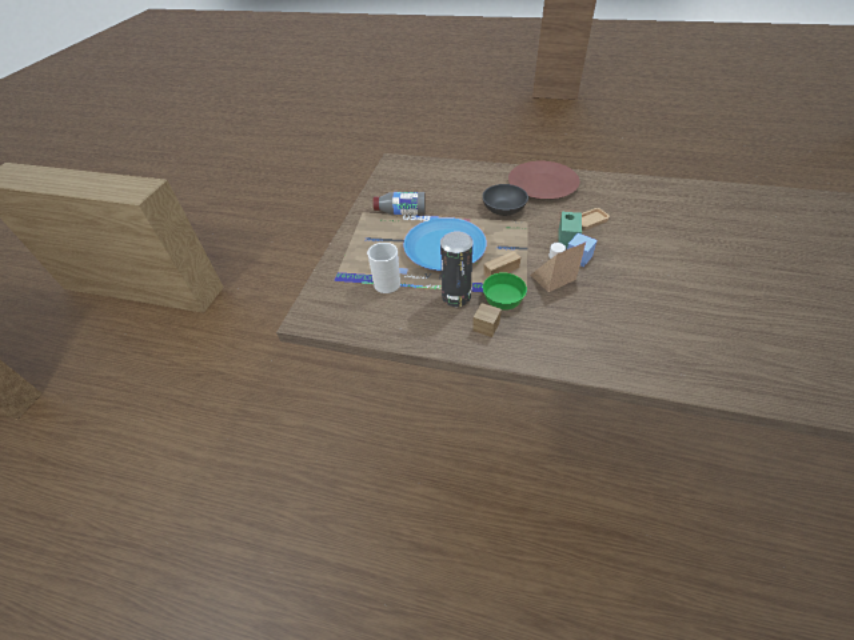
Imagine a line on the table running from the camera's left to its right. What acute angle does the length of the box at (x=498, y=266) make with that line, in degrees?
30°
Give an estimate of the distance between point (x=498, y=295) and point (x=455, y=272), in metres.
0.118 metres
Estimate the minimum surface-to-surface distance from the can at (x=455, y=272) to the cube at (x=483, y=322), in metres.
0.036 metres
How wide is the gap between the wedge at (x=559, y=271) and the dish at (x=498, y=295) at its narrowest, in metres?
0.039 metres
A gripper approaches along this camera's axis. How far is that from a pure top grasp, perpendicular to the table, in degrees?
42°
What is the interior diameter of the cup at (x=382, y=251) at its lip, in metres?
0.049 metres
